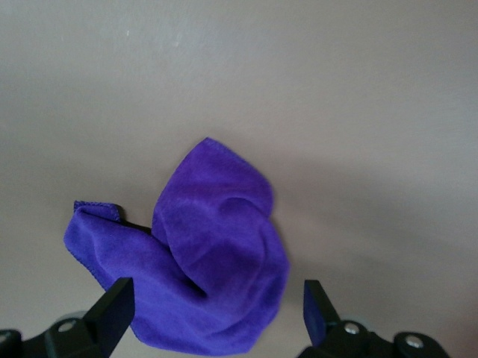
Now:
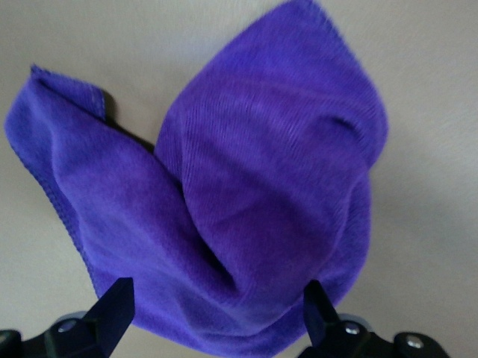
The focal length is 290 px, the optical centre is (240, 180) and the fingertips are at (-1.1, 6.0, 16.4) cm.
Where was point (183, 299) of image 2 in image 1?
[188, 319]
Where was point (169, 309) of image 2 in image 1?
[183, 330]
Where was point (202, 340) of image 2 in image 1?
[207, 344]
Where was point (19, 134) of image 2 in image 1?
[72, 241]
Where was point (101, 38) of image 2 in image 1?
[110, 178]
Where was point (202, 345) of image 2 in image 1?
[210, 349]
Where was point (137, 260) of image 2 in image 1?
[155, 301]
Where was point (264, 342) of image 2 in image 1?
[244, 334]
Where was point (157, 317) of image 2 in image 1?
[178, 339]
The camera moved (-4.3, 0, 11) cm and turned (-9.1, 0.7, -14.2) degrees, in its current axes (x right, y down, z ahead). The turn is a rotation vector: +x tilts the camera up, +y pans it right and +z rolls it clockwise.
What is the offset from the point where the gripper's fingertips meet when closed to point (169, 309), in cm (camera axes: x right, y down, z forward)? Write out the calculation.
In image 1: (183, 330)
Lens distortion: small
Corrected for the turn = (183, 330) rotated by (9.1, -0.7, 14.2) degrees = (155, 259)
Parallax in y = 259 - 309 = -50 px
Pixels from centre = 259 - 180 = 79 px
Depth = (focal length * move down - pixels from centre * move ahead) / parallax = (290 * 0 - 79 * 11) / (-50) = (0 - 869) / (-50) = -869 / (-50) = 17.4 cm
Right of the camera = (x - centre x) * depth / focal length = (169 - 240) * 17.4 / 290 = -4.3 cm
Down from the camera = (y - centre y) * depth / focal length = (309 - 180) * 17.4 / 290 = 7.7 cm
From the fingertips = (right, down, depth) - fingertips = (-4.3, 7.7, 17.4) - (-1.1, 6.0, 16.4) = (-3.2, 1.7, 1.0) cm
Between the fingers? no
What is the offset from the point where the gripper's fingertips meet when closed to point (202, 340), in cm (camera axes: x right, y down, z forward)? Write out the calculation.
In image 1: (207, 344)
Lens distortion: small
Corrected for the turn = (207, 344) rotated by (9.1, -0.7, 14.2) degrees = (175, 276)
Parallax in y = 276 - 340 = -64 px
Pixels from centre = 276 - 180 = 96 px
Depth = (focal length * move down - pixels from centre * move ahead) / parallax = (290 * 0 - 96 * 11) / (-64) = (0 - 1056) / (-64) = -1056 / (-64) = 16.5 cm
Right of the camera = (x - centre x) * depth / focal length = (202 - 240) * 16.5 / 290 = -2.2 cm
Down from the camera = (y - centre y) * depth / focal length = (340 - 180) * 16.5 / 290 = 9.1 cm
From the fingertips = (right, down, depth) - fingertips = (-2.2, 9.1, 16.5) - (-1.1, 6.0, 16.4) = (-1.1, 3.1, 0.1) cm
Between the fingers? no
